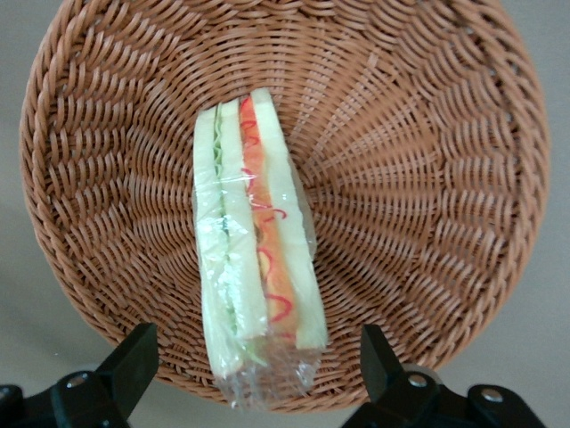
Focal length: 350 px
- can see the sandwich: YES
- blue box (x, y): Can't see any blue box
